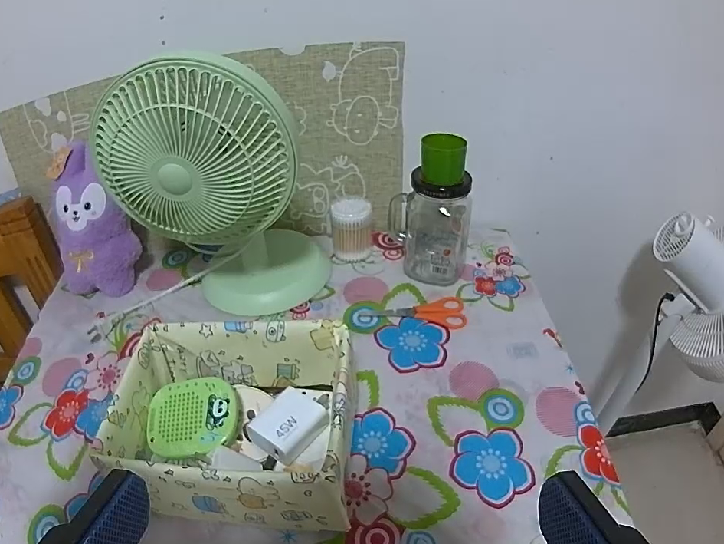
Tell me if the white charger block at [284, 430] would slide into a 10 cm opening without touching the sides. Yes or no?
yes
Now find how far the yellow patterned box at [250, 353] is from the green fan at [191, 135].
~20.9 cm
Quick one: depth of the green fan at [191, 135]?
~37.1 cm
